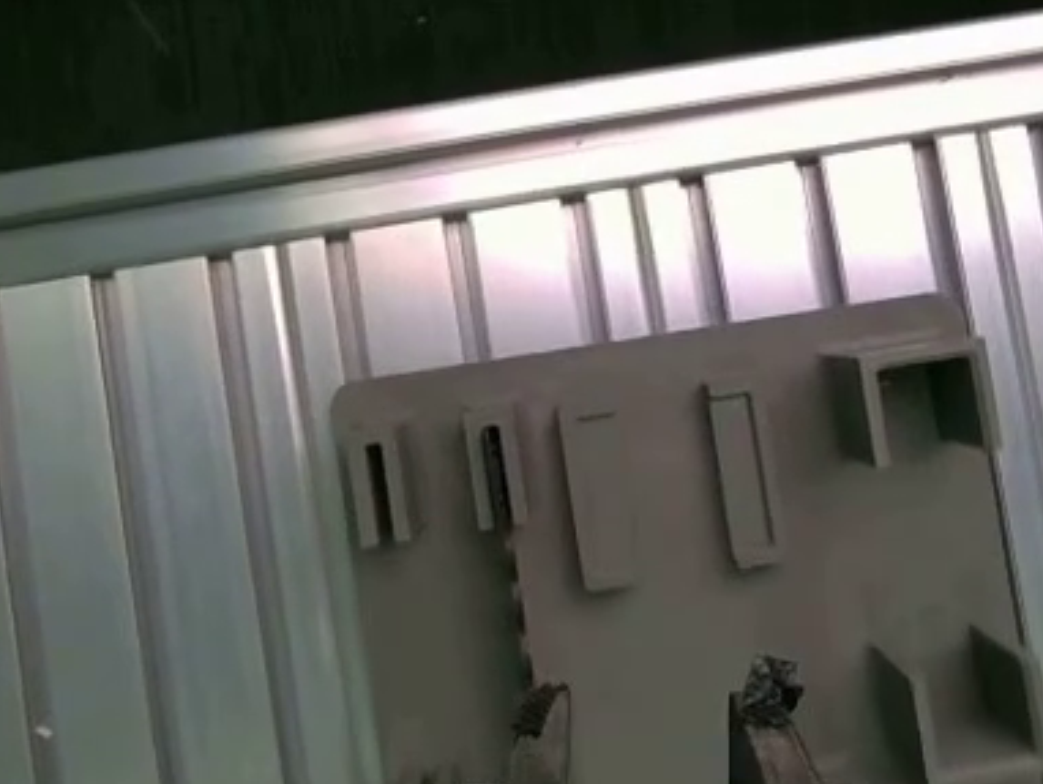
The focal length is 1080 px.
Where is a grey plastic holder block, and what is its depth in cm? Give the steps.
Location: (659, 512)
Endpoints: (372, 671), (1009, 574)
Apparent span = √((1009 - 372)² + (671 - 574)²) = 644 px
Real span ≈ 20.7 cm
Distance from the camera = focal length × real span / apparent span = 1080 × 20.7 / 644 = 34.7 cm
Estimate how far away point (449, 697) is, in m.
0.343
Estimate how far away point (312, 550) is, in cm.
35.1
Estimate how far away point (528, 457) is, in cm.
34.5
